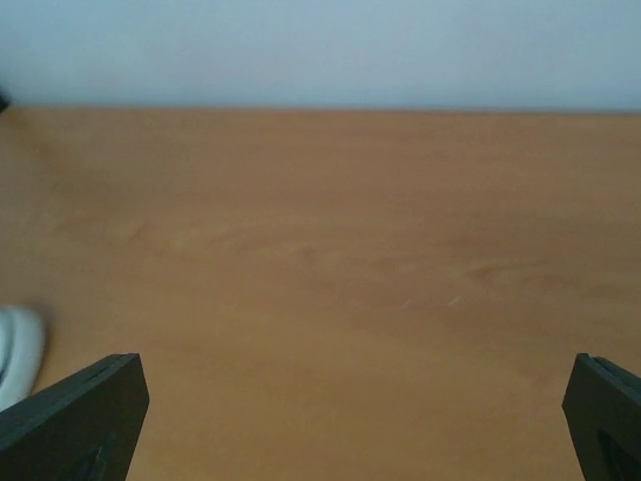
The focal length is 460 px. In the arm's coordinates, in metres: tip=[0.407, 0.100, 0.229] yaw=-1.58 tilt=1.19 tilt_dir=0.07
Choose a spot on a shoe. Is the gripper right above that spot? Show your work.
Shoe: at (9, 334)
Where the gripper would land: below the image
Error right in the image ~ -0.333 m
Error up in the image ~ 0.137 m
Image right, in the arm's axes = (cos(yaw), sin(yaw)) = (cos(-1.58), sin(-1.58)) = (-0.009, -1.000)
Image up, in the arm's axes = (-sin(yaw), cos(yaw)) = (1.000, -0.009)
Move = error right * image right + error up * image up = -0.333 * (-0.009, -1.000) + 0.137 * (1.000, -0.009) = (0.140, 0.332) m
New position = tip + move = (0.407, 0.100) + (0.140, 0.332) = (0.547, 0.432) m
Length of the move = sqrt(0.140**2 + 0.332**2) = 0.360 m
Lined up (within 0.02 m)? 0.360 >= 0.02, so no
